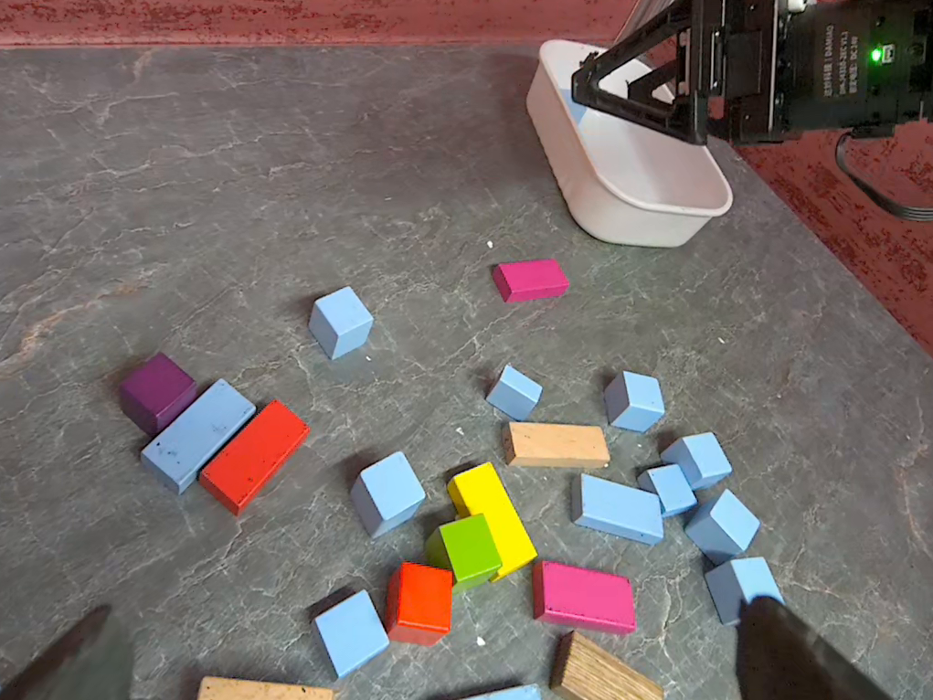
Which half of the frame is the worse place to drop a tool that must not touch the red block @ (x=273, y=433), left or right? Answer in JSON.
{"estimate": "left"}
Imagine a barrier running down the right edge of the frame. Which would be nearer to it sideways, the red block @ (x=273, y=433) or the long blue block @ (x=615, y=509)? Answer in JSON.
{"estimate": "the long blue block"}
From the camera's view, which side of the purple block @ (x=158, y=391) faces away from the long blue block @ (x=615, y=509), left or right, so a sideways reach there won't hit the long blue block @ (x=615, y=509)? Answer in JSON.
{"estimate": "left"}
